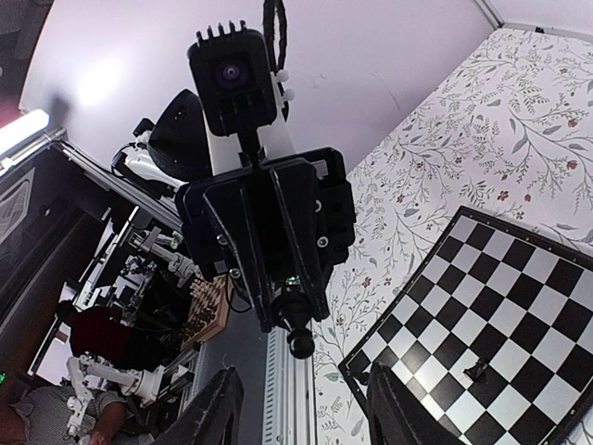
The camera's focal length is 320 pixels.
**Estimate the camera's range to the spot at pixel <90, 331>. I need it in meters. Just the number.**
2.313

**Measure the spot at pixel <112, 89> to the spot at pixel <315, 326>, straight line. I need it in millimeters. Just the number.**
749

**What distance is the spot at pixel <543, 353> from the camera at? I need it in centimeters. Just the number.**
20.4

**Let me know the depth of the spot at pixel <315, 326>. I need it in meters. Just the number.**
0.534

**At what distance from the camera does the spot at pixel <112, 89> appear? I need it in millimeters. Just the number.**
677

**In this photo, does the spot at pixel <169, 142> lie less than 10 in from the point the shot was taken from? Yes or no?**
Yes

